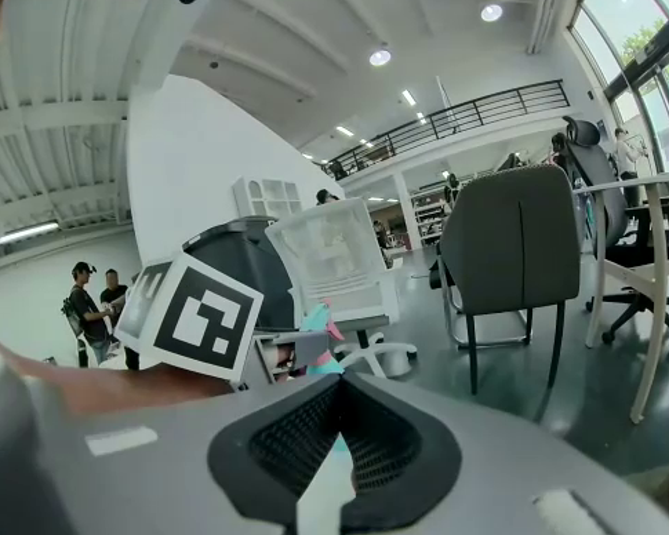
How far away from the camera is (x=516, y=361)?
73.8cm

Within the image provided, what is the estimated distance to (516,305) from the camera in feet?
1.638

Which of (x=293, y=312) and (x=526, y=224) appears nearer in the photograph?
(x=526, y=224)

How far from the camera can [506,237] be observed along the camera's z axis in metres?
0.448

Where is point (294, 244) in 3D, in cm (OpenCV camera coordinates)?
(-16.7, -9.5, 86.0)

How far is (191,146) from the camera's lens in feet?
6.297

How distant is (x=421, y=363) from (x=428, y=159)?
4920mm

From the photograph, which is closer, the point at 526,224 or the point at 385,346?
the point at 526,224

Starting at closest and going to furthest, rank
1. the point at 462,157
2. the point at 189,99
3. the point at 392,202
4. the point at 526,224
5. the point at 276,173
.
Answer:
the point at 526,224
the point at 189,99
the point at 276,173
the point at 462,157
the point at 392,202

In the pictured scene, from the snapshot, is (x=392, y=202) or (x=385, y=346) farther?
(x=392, y=202)

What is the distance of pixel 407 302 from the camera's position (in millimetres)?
2006

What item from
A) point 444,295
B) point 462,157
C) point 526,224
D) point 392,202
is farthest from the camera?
point 392,202

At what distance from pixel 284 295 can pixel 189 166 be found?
1.889 metres

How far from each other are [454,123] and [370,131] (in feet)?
9.901

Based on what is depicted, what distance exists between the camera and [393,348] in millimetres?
1061

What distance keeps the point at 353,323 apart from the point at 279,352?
69.1 cm

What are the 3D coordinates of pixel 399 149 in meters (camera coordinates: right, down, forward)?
(1.736, -3.215, 5.079)

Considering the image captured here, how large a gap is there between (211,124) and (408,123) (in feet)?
15.208

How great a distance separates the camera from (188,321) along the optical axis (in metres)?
0.104

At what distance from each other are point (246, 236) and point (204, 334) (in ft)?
3.723

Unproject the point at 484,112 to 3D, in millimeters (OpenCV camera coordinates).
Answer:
(3440, -3632, 3503)

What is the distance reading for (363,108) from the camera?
17.038 feet

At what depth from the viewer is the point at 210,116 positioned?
2.186 meters
